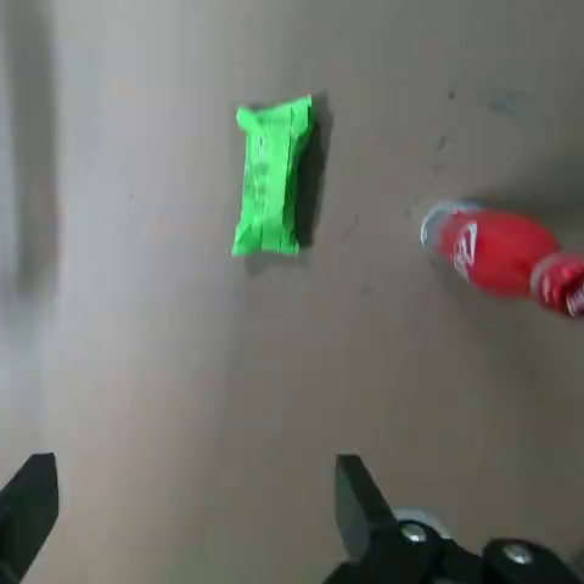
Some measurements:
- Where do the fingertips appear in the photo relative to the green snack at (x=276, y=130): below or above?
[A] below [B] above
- [A]
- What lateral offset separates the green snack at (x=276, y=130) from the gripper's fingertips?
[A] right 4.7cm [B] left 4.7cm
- [A]
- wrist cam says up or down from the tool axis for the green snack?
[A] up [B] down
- [A]
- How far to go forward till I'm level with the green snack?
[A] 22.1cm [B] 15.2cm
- [A]
